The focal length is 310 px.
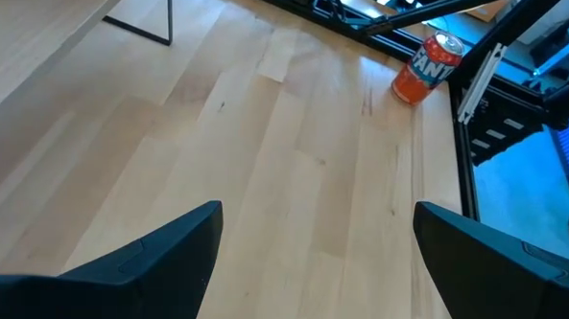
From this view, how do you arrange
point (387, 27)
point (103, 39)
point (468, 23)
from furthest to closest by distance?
1. point (468, 23)
2. point (387, 27)
3. point (103, 39)

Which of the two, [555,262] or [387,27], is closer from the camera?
[555,262]

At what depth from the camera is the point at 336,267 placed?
1.223 ft

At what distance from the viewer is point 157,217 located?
0.342 m

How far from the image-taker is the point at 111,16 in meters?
0.462

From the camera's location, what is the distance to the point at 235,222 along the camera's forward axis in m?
0.364

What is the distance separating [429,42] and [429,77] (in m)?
0.054

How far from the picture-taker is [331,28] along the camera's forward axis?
0.606m

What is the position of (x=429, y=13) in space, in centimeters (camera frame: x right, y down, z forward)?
(25.8, -26.0, 54.5)

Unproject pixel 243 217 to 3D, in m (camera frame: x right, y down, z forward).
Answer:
(-0.049, 0.069, 0.370)

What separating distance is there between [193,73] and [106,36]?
131mm

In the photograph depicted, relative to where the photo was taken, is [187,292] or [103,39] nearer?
[187,292]

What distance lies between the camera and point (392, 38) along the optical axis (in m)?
0.634

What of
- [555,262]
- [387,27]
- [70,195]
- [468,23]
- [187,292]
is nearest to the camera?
[555,262]

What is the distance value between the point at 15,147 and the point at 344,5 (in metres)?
0.592

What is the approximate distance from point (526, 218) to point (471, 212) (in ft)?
5.573

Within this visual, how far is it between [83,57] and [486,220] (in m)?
1.885

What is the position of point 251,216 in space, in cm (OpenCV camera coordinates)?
(-3.9, 6.9, 37.4)

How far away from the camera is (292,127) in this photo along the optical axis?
1.507 ft

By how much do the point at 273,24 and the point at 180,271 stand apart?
55.9 cm

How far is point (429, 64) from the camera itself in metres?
0.490

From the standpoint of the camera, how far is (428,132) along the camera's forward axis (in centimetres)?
54.7
